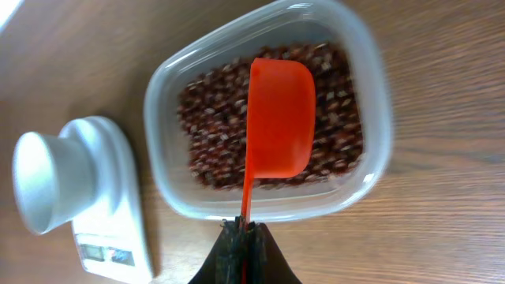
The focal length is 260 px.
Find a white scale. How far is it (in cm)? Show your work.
Position in the image: (107, 228)
Endpoints: (23, 215), (138, 196)
Span in the image = sqrt((138 - 23)^2 + (215 - 196)^2) = 117 px
Actual span ≈ 15.0 cm
Distance from the camera = focal length * actual span / span in the image = 260 * 15.0 / 117 = 33.3 cm
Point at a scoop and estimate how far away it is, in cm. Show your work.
Position in the image: (281, 101)
Endpoints: (247, 139), (311, 143)
Span in the image = sqrt((311 - 247)^2 + (143 - 139)^2) = 64 px
Actual span ≈ 2.7 cm
Distance from the camera = focal length * actual span / span in the image = 260 * 2.7 / 64 = 11.0 cm
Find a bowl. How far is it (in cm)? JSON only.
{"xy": [289, 20], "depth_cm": 14.2}
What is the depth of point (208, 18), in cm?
25.7
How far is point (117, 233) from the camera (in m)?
0.326
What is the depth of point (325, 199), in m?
0.128
